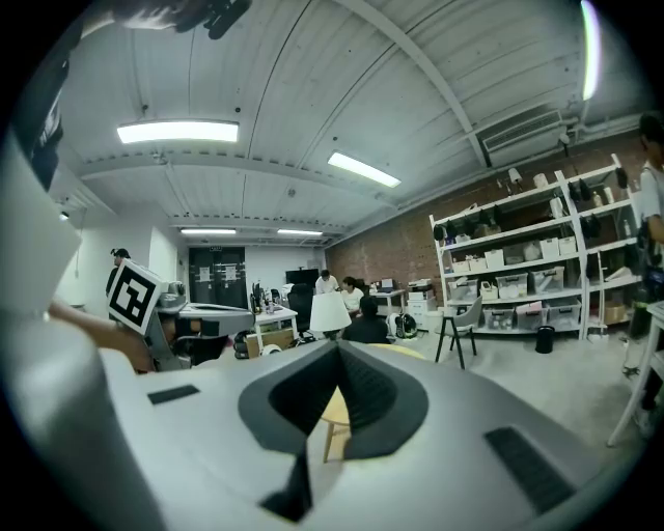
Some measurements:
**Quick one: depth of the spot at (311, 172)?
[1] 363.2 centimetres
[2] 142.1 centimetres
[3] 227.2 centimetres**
3

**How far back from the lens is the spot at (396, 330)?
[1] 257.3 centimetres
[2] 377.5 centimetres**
1

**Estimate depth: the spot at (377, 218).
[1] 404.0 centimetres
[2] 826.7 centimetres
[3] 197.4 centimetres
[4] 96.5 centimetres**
1

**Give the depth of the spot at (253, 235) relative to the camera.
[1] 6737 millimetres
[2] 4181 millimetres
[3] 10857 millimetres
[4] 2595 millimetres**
2

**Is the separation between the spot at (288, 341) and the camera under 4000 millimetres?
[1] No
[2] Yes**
2

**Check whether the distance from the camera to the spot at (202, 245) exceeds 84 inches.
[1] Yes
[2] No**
1

